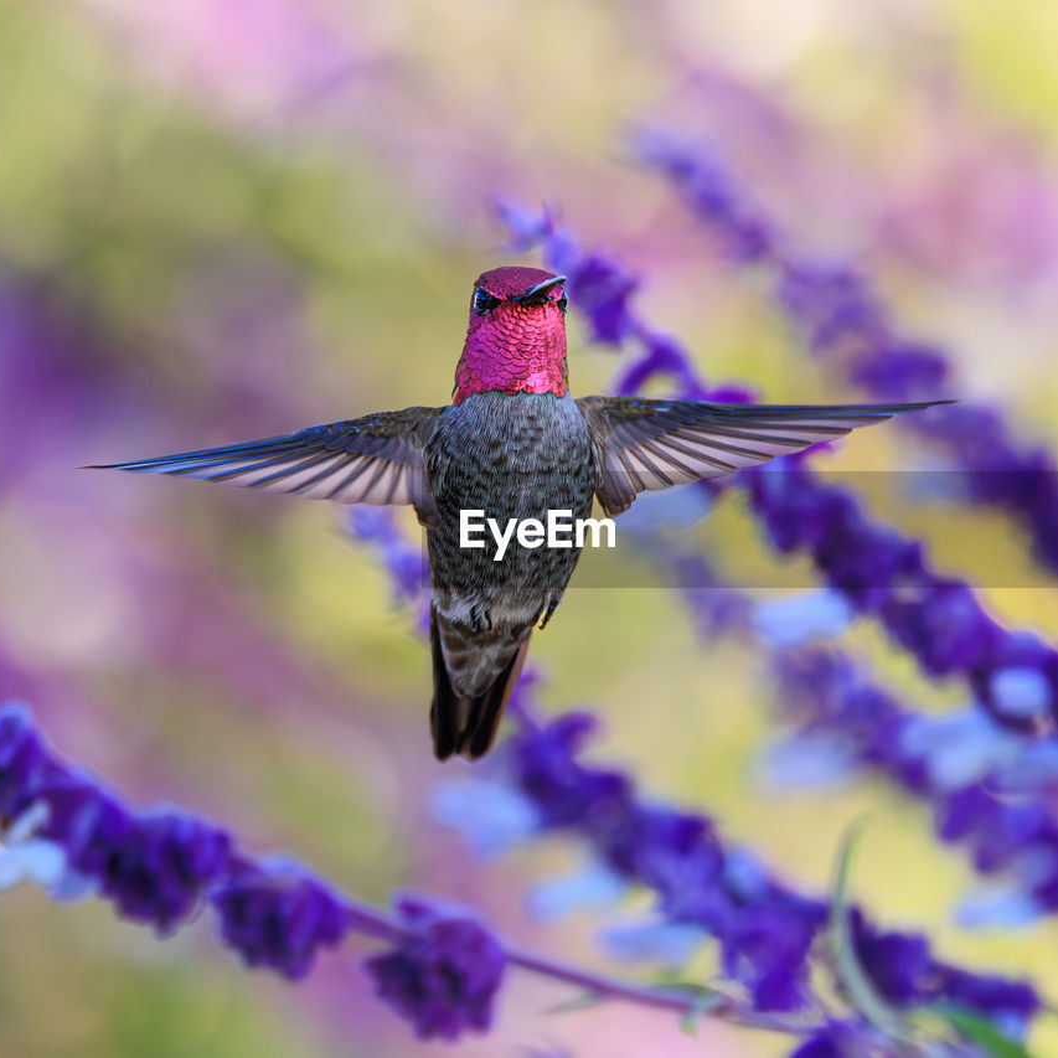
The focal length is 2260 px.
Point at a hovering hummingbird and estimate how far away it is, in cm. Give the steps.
Location: (507, 476)
Edges: (114, 464), (939, 401)
Apparent size = sqrt((939 - 114)^2 + (464 - 401)^2) = 827 px
Physical size: about 11.0 cm
Depth = focal length * physical size / apparent size = 2260 * 11.0 / 827 = 30.1 cm
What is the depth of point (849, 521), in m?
0.299
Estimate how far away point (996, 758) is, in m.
0.313
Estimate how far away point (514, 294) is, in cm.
29.8
